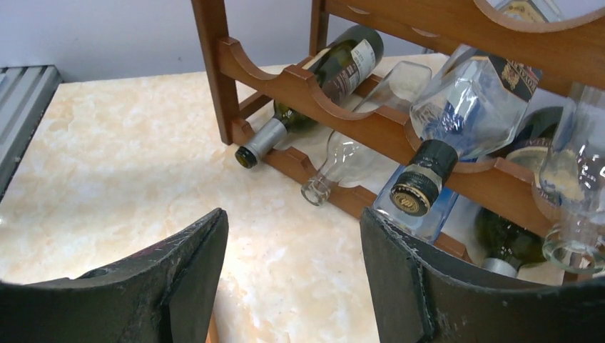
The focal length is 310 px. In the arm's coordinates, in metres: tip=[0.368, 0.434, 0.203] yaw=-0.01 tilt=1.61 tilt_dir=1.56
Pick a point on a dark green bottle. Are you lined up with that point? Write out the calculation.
Dark green bottle: pixel (511, 244)
Spot straight below the gripper: (282, 329)
Error right in the image ≈ 0.206 m
Error up in the image ≈ 0.055 m
Image right, in the arm's axes = (cos(yaw), sin(yaw)) = (cos(-0.01), sin(-0.01)) = (1.000, -0.010)
Image up, in the arm's axes = (-sin(yaw), cos(yaw)) = (0.010, 1.000)
Move = error right × image right + error up × image up = 0.206 × (1.000, -0.010) + 0.055 × (0.010, 1.000) = (0.207, 0.053) m
New position = tip + move = (0.368, 0.434) + (0.207, 0.053) = (0.575, 0.487) m
Length of the move = √(0.207² + 0.053²) = 0.214 m
Lined up (within 0.02 m)? 0.214 ≥ 0.02, so no
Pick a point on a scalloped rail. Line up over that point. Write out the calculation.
Scalloped rail: pixel (477, 180)
Spot straight below the gripper: (282, 329)
Error right in the image ≈ 0.137 m
Error up in the image ≈ 0.063 m
Image right, in the arm's axes = (cos(yaw), sin(yaw)) = (cos(-0.01), sin(-0.01)) = (1.000, -0.010)
Image up, in the arm's axes = (-sin(yaw), cos(yaw)) = (0.010, 1.000)
Move = error right × image right + error up × image up = 0.137 × (1.000, -0.010) + 0.063 × (0.010, 1.000) = (0.138, 0.062) m
New position = tip + move = (0.368, 0.434) + (0.138, 0.062) = (0.506, 0.496) m
Length of the move = √(0.138² + 0.062²) = 0.151 m
Lined up to begin with (within 0.02 m)? 0.151 ≥ 0.02, so no
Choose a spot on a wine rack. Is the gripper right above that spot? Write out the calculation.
Wine rack: pixel (437, 24)
Spot straight below the gripper: (282, 329)
Error right in the image ≈ 0.080 m
Error up in the image ≈ 0.099 m
Image right, in the arm's axes = (cos(yaw), sin(yaw)) = (cos(-0.01), sin(-0.01)) = (1.000, -0.010)
Image up, in the arm's axes = (-sin(yaw), cos(yaw)) = (0.010, 1.000)
Move = error right × image right + error up × image up = 0.080 × (1.000, -0.010) + 0.099 × (0.010, 1.000) = (0.081, 0.098) m
New position = tip + move = (0.368, 0.434) + (0.081, 0.098) = (0.449, 0.532) m
Length of the move = √(0.081² + 0.098²) = 0.127 m
Lined up (within 0.02 m)? 0.127 ≥ 0.02, so no
